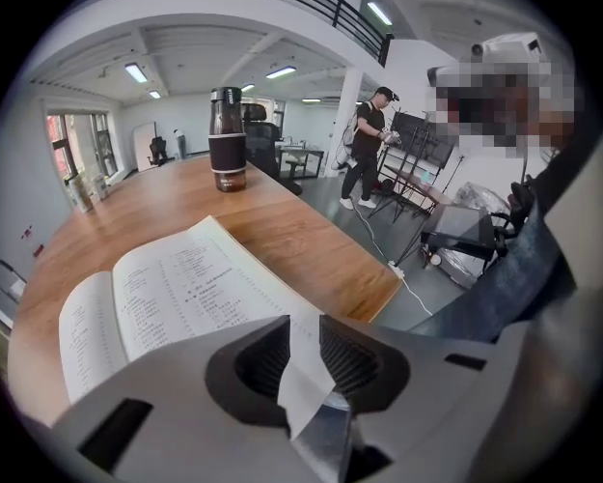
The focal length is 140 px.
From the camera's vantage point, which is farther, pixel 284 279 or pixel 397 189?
pixel 397 189

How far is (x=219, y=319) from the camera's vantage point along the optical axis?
0.360ft

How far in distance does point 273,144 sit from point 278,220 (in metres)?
1.389

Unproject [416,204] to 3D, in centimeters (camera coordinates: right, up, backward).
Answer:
(247.7, 81.6, -261.5)

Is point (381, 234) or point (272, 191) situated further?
point (381, 234)

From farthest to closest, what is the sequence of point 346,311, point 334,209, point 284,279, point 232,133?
1. point 334,209
2. point 232,133
3. point 284,279
4. point 346,311

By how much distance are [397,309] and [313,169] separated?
126.99 inches

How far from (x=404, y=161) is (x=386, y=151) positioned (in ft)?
1.339

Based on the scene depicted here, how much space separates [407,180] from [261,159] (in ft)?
4.572

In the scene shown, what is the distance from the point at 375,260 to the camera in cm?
24.1

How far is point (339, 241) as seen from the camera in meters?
0.265

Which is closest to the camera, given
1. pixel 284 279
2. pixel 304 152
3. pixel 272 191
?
pixel 284 279

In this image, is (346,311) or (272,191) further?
(272,191)

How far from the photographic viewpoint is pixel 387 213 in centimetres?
220.5

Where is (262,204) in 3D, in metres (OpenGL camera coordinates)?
(-0.091, 0.088, -0.333)

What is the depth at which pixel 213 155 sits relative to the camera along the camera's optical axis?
0.289 meters

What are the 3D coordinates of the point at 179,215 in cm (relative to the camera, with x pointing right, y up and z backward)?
(-26.8, 5.7, -26.7)

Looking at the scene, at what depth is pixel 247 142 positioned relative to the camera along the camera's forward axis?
118.0 centimetres

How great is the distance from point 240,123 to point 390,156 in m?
3.367

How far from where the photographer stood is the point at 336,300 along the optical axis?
0.176 metres

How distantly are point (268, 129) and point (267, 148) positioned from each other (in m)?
0.189

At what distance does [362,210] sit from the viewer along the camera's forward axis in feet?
7.034

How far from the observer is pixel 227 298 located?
0.126 meters
